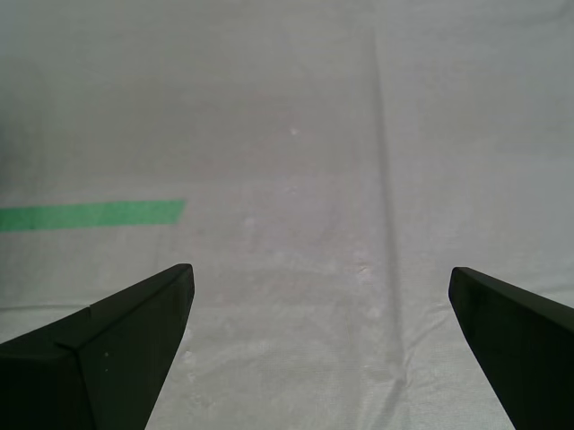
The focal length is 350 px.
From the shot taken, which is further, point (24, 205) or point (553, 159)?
point (553, 159)

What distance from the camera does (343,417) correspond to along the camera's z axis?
0.259 meters

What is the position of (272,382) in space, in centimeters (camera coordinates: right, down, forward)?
(-1.6, 12.6, 26.0)

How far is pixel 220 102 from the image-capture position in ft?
0.936

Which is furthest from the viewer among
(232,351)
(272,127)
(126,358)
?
(272,127)

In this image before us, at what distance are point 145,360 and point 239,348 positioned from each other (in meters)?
0.197

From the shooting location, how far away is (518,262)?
0.917 feet

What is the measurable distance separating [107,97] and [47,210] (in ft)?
0.338

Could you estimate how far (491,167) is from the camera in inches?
11.35

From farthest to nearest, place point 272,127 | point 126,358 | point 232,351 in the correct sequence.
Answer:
point 272,127, point 232,351, point 126,358

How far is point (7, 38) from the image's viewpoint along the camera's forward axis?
0.286 metres

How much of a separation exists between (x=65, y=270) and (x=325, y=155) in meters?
0.222

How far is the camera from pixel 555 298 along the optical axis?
27.7cm

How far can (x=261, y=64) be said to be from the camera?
0.290 m

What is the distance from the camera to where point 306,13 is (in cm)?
29.6

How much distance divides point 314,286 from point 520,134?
218 mm

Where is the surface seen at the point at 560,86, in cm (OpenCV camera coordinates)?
(23.2, -11.4, 29.9)

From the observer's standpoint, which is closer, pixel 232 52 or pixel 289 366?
pixel 289 366

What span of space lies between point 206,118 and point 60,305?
184 mm

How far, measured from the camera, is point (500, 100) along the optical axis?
295mm

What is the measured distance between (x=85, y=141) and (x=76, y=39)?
0.089 meters

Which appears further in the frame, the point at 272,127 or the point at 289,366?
the point at 272,127

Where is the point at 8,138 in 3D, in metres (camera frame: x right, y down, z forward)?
(-0.230, -0.063, 0.276)
